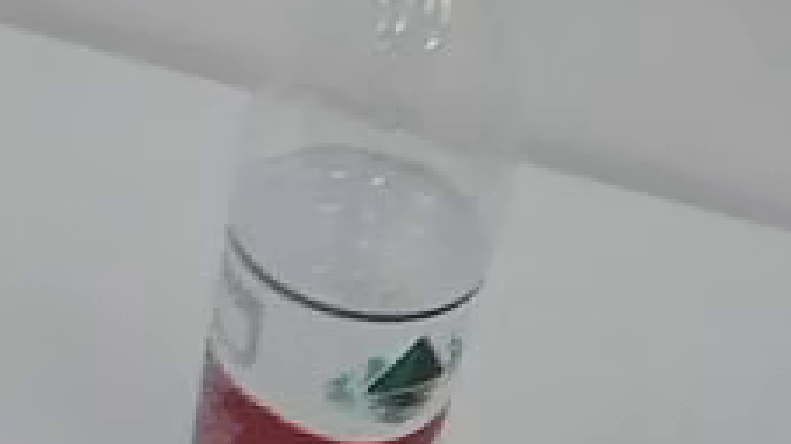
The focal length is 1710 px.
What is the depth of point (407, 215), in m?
0.368
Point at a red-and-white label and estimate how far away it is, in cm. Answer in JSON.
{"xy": [323, 400], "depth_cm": 39.2}
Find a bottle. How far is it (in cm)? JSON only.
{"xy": [379, 145], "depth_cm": 36.2}
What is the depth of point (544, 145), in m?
0.677
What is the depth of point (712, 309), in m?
0.609
